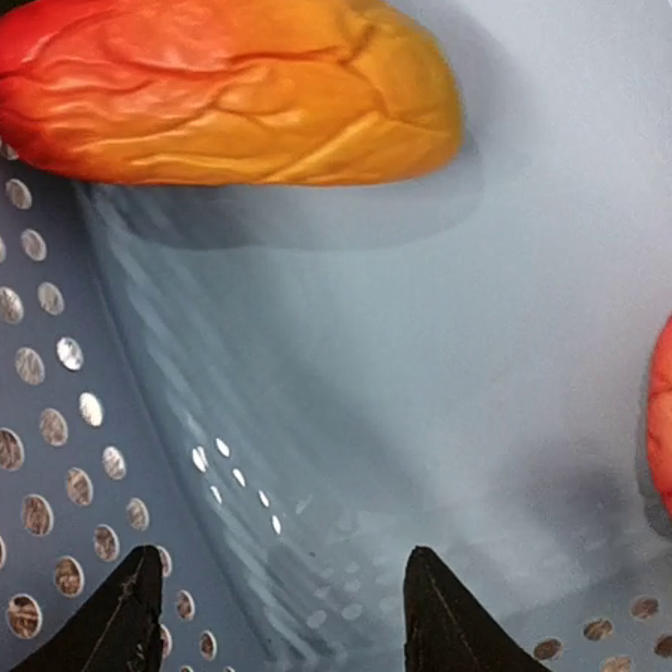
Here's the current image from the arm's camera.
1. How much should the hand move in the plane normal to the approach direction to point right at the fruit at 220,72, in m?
left: 0.01, then up: 0.09
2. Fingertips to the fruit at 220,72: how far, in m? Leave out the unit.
0.10
